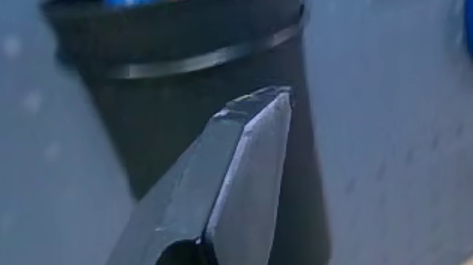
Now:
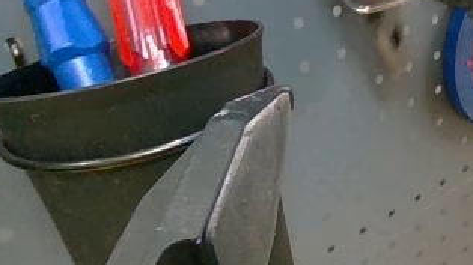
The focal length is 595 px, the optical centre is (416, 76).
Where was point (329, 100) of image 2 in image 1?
[353, 41]
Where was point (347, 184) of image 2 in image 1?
[368, 125]
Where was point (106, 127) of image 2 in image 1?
[158, 37]
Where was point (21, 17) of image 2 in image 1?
out of view
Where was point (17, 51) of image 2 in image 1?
out of view
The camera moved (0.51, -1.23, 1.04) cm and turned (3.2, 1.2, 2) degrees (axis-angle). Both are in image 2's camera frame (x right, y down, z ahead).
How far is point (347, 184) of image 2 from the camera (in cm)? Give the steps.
Match in image 1: (368, 125)
Lens distortion: small
Without the rotation = (368, 125) rotated by (-3.2, -1.2, -2) degrees = (357, 161)
Parallax in y = 161 − 184 = -23 px
Pixels from centre = 161 − 76 = 85 px
Depth = (focal length × move down − pixels from centre × move ahead) / parallax = (595 × (-1.23) − 85 × 1.04) / (-23) = (-731.85 − 88.4) / (-23) = -820.25 / (-23) = 35.7 cm
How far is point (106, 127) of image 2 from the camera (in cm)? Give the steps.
Match in image 1: (158, 37)
Lens distortion: small
Without the rotation = (158, 37) rotated by (-3.2, -1.2, -2) degrees = (143, 79)
Parallax in y = 79 − 127 = -48 px
Pixels from centre = 79 − 76 = 3 px
Depth = (focal length × move down − pixels from centre × move ahead) / parallax = (595 × (-1.23) − 3 × 1.04) / (-48) = (-731.85 − 3.12) / (-48) = -734.97 / (-48) = 15.3 cm
